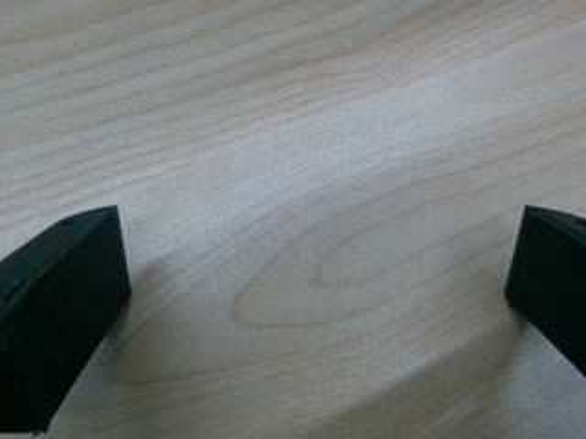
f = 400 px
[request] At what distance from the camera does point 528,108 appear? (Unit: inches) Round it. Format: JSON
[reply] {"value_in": 4}
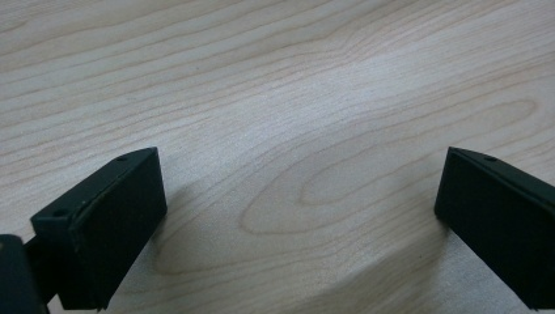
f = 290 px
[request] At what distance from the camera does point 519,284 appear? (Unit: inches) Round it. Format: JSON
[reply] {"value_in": 2}
